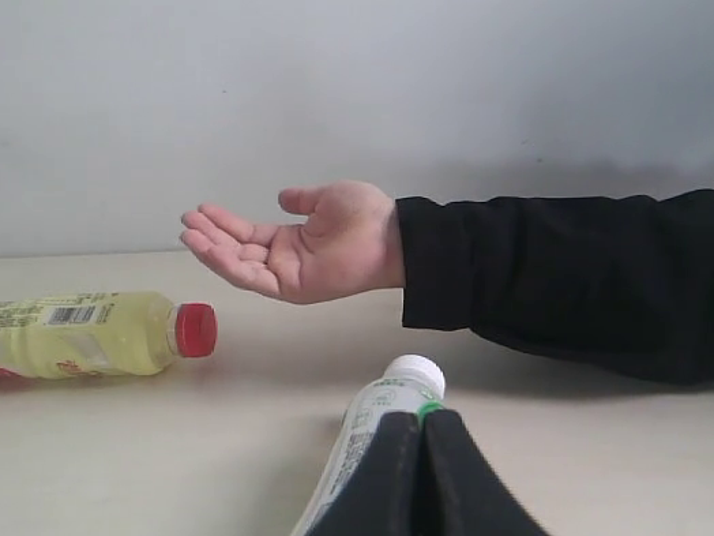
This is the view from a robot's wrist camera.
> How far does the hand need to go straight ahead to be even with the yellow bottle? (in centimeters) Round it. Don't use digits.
thirty-four centimetres
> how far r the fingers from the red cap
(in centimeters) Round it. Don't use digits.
forty-one centimetres
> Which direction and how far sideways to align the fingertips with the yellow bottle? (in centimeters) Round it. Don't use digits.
left twenty-five centimetres
